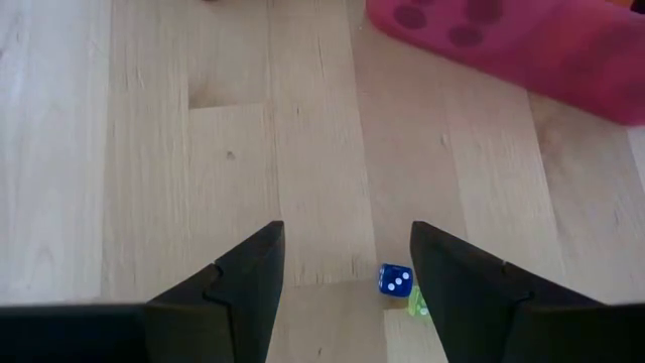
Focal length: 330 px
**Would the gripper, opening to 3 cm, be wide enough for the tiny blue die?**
Yes.

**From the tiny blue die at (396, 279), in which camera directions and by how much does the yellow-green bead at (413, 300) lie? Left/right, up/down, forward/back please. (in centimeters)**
right by 0.9, then down by 1.1, then forward by 0.4

